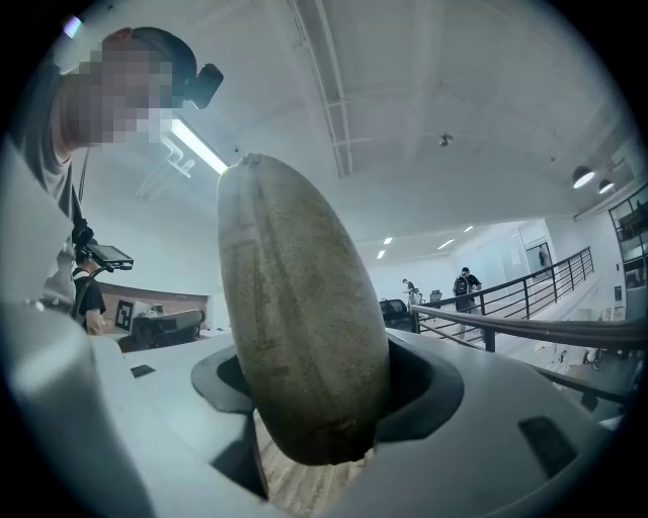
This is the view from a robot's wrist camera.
1. Find the distance between the point at x=320, y=155 and the camera. Give it in feet.
about 8.0ft
2. What's the distance to the point at x=204, y=199 from the camera position in feet?
about 9.2ft
3. What's the depth to the point at x=188, y=239 in feet?
about 8.7ft
4. Answer this for the image: the point at x=213, y=214 closer to the camera than the point at x=337, y=139?
no
5. In the actual world, the point at x=320, y=155 is how far from the point at x=337, y=139 in feet?
about 1.5ft
6. How far does the camera sit from the point at x=464, y=223 in feet?
about 7.6ft
7. how far away is the point at x=188, y=239 from the point at x=185, y=290
Give it in feet.
about 3.6ft
